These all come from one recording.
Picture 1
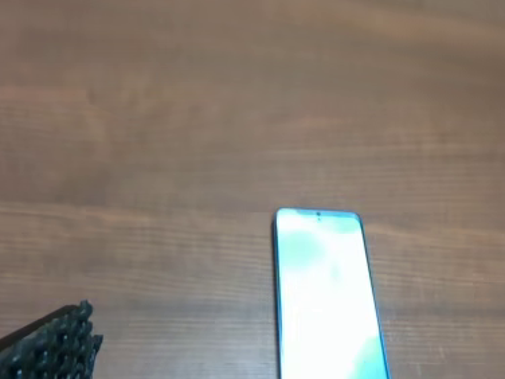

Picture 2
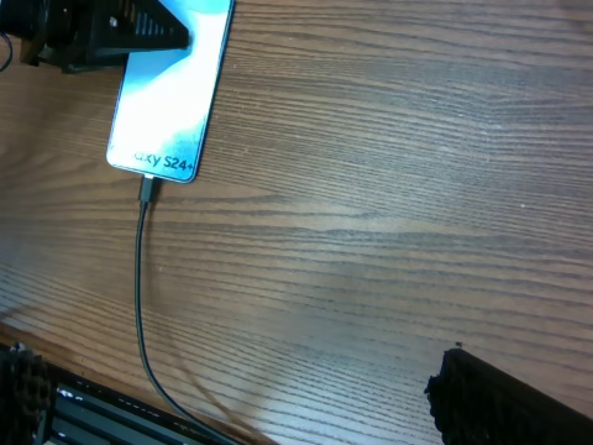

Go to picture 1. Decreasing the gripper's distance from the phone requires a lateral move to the right.
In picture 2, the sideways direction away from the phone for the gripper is right.
